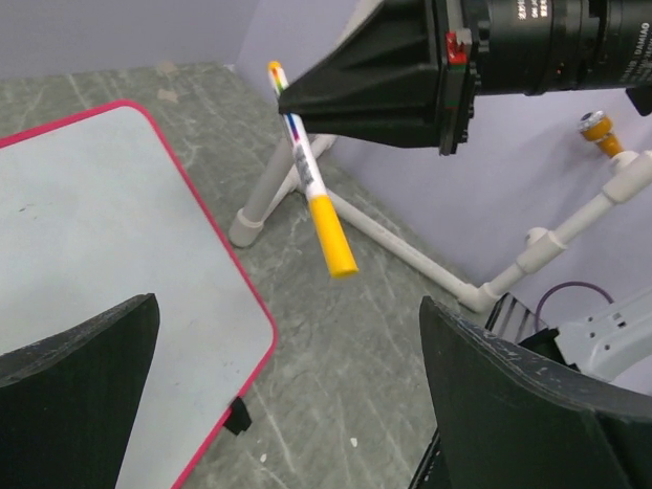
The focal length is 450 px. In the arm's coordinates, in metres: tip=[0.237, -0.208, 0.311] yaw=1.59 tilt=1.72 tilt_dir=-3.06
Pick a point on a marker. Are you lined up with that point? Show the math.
Marker: at (330, 232)
Going straight down, the gripper lands: below the picture
Gap right in the picture: about 0.020 m
Gap up in the picture: about 0.053 m
Picture right, in the arm's axes = (cos(yaw), sin(yaw)) = (cos(1.59), sin(1.59)) = (-0.019, 1.000)
Picture up, in the arm's axes = (-sin(yaw), cos(yaw)) = (-1.000, -0.019)
Move = gap right * picture right + gap up * picture up = 0.020 * (-0.019, 1.000) + 0.053 * (-1.000, -0.019) = (-0.053, 0.019) m
Goal = tip + move = (0.237, -0.208) + (-0.053, 0.019) = (0.184, -0.189) m
Length of the move = sqrt((-0.053)^2 + 0.019^2) = 0.056 m
Lined up (within 0.02 m)? 0.056 >= 0.02, so no
